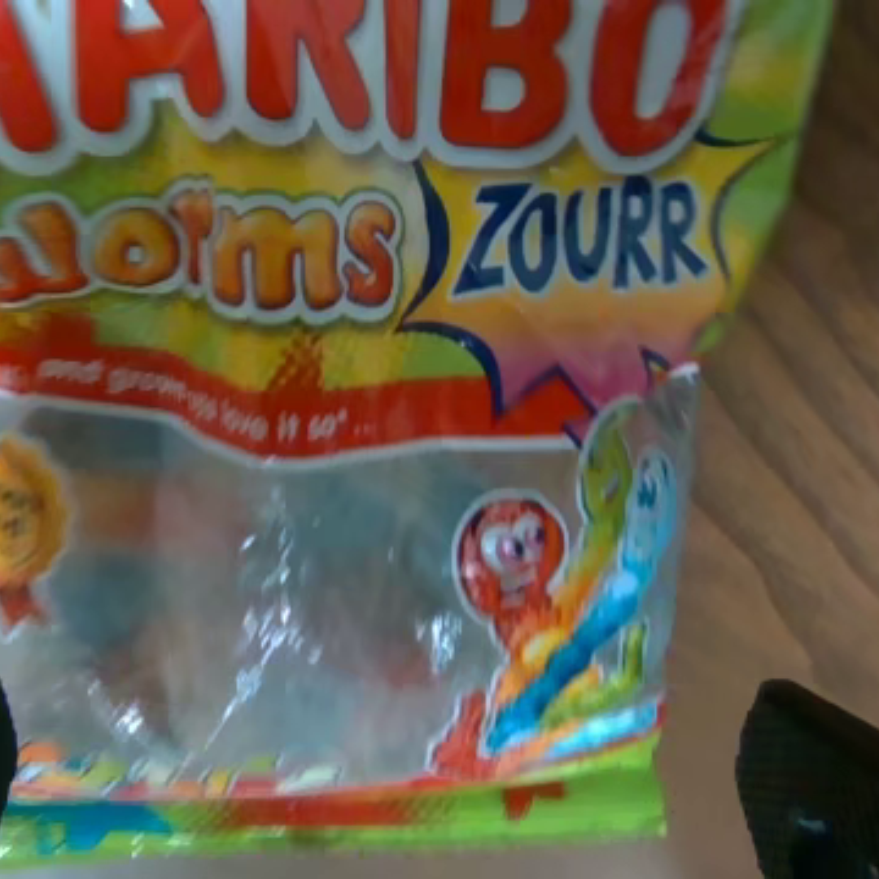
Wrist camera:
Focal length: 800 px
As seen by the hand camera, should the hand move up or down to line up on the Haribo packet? Up.
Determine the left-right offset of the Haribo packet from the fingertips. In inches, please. 0.2 inches to the left.
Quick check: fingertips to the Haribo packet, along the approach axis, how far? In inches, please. Roughly 0.9 inches.
